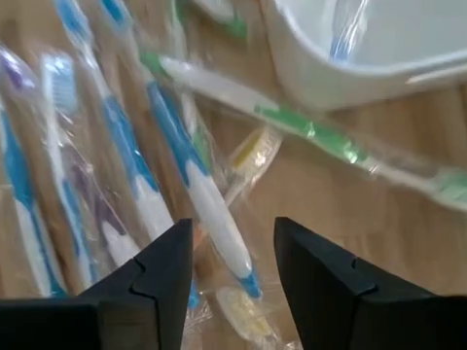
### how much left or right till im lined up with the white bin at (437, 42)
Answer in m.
From here, 0.106 meters to the right.

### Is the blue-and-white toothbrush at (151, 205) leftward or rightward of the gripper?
Pretty sure it's left.

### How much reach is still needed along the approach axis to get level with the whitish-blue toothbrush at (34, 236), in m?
About 0.051 meters.

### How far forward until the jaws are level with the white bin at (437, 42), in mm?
76 millimeters or so.

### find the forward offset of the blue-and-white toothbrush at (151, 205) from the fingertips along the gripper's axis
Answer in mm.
Roughly 44 millimeters ahead of the tips.

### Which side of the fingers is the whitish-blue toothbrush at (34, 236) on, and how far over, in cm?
About 10.6 centimeters to the left, I think.

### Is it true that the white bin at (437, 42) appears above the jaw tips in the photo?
Yes.

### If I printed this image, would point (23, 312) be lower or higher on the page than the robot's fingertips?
In the image, point (23, 312) appears lower than the robot's fingertips.

